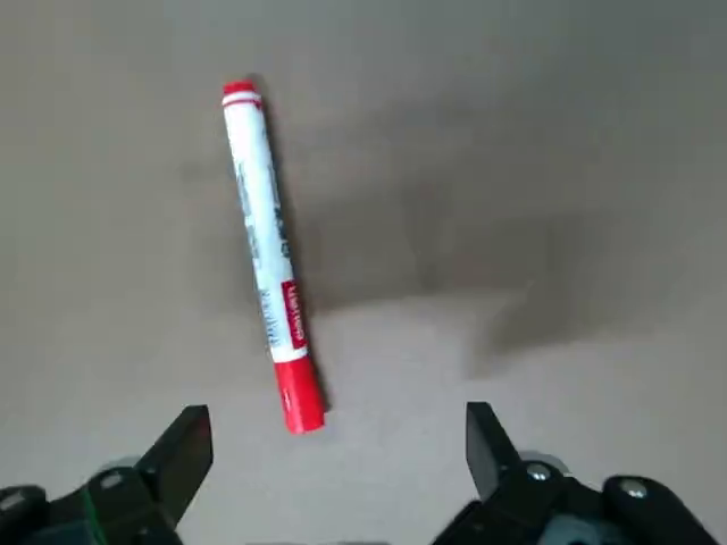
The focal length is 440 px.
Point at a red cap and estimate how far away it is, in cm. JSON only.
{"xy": [299, 388], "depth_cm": 17.9}
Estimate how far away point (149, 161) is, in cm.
19.8
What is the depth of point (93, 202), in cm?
20.5
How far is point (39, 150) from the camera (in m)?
0.21
